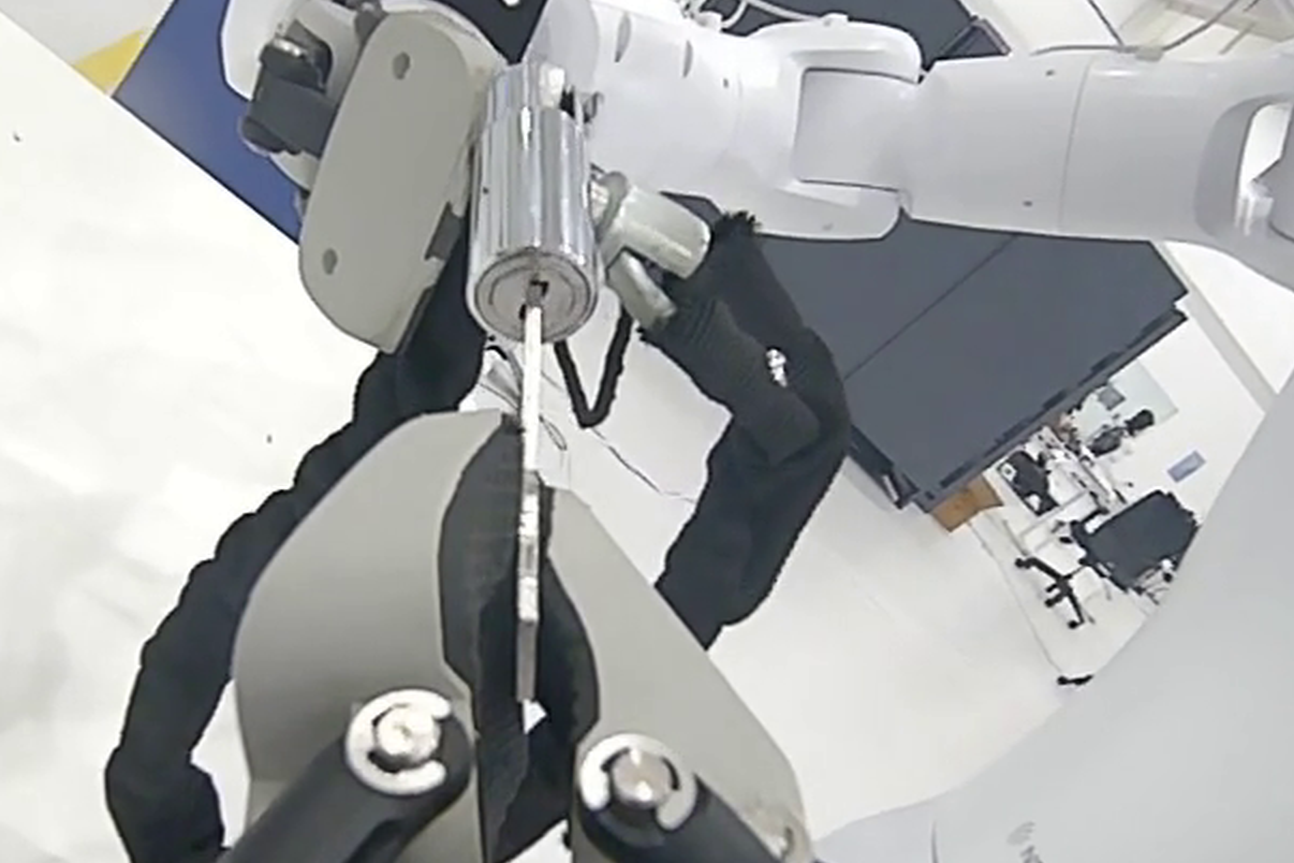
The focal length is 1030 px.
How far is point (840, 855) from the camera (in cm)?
45.0
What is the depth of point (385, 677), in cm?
9.9
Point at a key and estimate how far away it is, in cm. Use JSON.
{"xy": [531, 569], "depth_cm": 11.8}
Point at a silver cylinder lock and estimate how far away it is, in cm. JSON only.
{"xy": [526, 211], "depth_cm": 14.8}
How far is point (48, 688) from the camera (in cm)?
36.9
